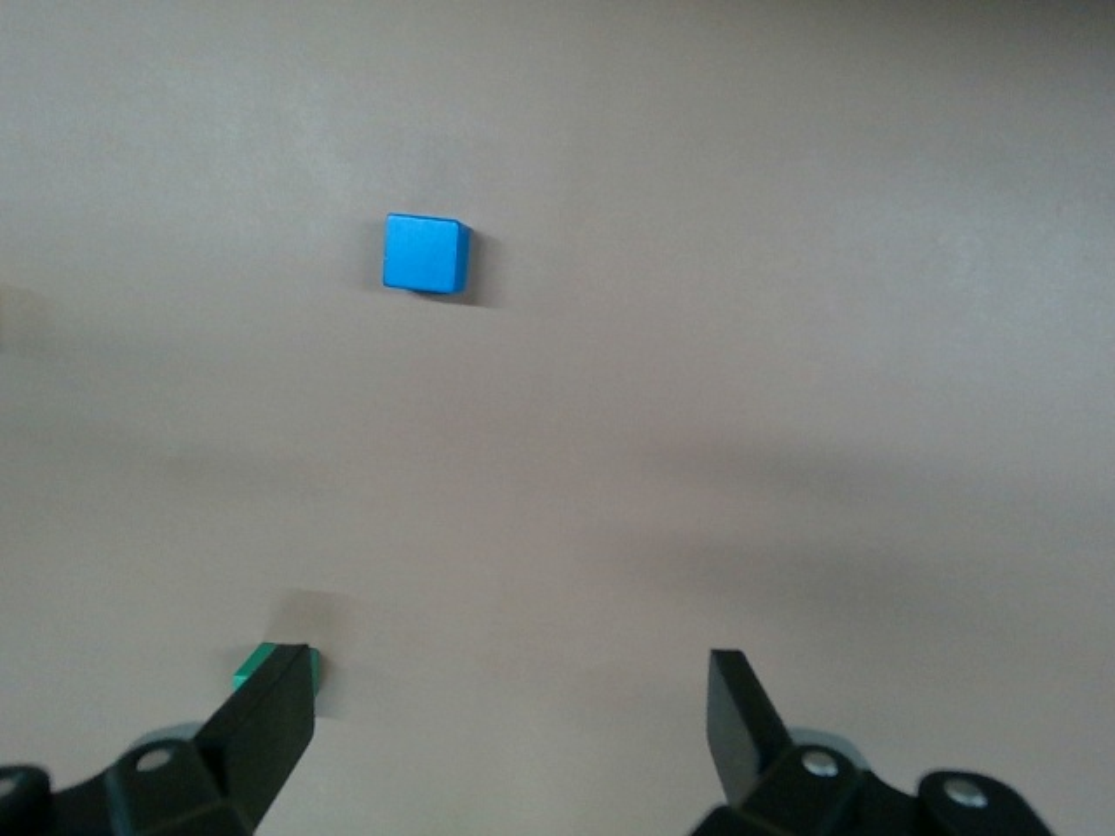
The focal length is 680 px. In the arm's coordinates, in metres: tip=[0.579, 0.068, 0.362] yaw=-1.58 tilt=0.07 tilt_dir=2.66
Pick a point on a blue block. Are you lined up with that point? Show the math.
Blue block: pixel (424, 248)
Where the gripper would land: (558, 413)
Error right in the picture ≈ -0.088 m
Error up in the picture ≈ 0.122 m
Picture right, in the arm's axes = (cos(yaw), sin(yaw)) = (cos(-1.58), sin(-1.58)) = (-0.009, -1.000)
Picture up, in the arm's axes = (-sin(yaw), cos(yaw)) = (1.000, -0.009)
Move = error right × picture right + error up × picture up = -0.088 × (-0.009, -1.000) + 0.122 × (1.000, -0.009) = (0.123, 0.087) m
New position = tip + move = (0.579, 0.068) + (0.123, 0.087) = (0.702, 0.155) m
Distance to move = √(0.123² + 0.087²) = 0.151 m
Lined up (within 0.02 m)? 0.151 ≥ 0.02, so no
